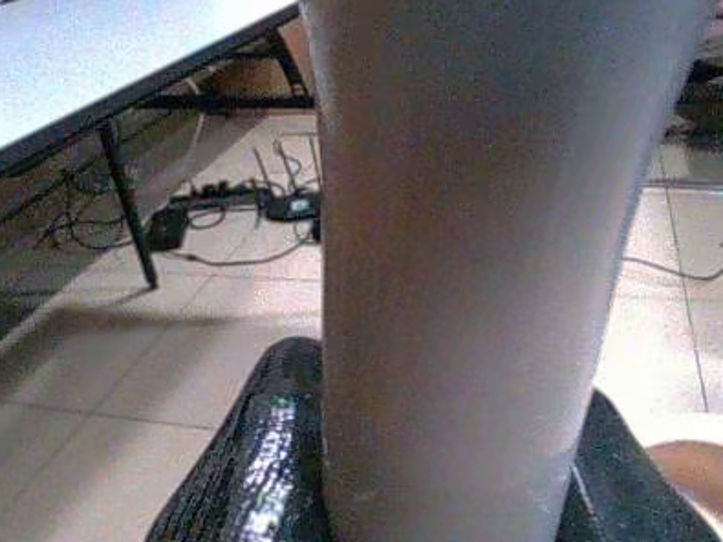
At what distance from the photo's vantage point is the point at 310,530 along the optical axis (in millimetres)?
61

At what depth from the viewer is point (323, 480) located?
63 millimetres

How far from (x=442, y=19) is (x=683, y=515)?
46 mm

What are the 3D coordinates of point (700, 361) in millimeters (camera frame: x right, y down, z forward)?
(557, 150, 1230)

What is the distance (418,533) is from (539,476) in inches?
0.41

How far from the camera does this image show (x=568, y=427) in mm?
55

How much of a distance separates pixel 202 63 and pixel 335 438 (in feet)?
2.782

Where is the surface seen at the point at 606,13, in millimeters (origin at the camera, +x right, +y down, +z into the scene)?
(15, -16, 47)

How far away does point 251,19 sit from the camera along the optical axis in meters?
0.941

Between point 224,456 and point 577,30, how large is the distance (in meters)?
0.048

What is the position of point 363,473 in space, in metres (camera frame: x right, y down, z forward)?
(0.000, 0.016, 0.057)

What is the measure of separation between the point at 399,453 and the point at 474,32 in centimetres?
3.0

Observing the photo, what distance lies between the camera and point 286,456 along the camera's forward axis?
65 mm

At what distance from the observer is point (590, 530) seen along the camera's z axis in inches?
2.44

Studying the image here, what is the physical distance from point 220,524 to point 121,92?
2.344 feet

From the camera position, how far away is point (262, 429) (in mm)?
69

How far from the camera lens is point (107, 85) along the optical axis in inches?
28.71

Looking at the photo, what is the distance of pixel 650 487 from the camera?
0.213ft
